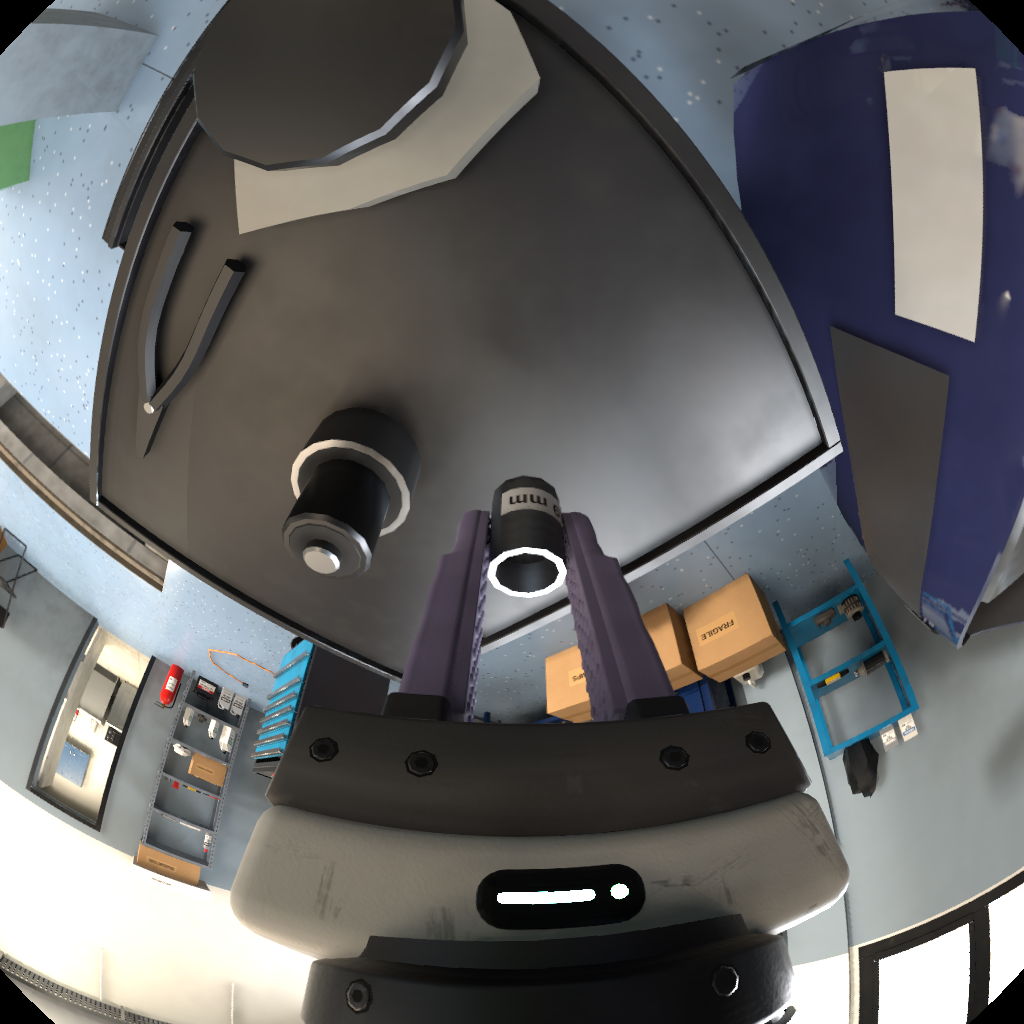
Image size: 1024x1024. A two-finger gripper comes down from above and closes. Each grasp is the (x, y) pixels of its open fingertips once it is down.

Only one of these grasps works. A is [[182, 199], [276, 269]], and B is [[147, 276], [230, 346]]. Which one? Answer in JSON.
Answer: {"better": "B", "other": "slips"}

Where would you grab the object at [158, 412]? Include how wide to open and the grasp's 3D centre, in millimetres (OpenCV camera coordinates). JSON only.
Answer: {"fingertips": [[134, 339], [203, 393]], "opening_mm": 68, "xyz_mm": [-218, -93, 186]}

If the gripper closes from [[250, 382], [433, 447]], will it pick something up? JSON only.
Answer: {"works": false, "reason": "misses"}

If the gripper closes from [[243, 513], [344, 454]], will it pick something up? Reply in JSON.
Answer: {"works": false, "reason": "slips"}

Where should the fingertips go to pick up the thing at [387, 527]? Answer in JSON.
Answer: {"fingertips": [[283, 478], [399, 540]]}

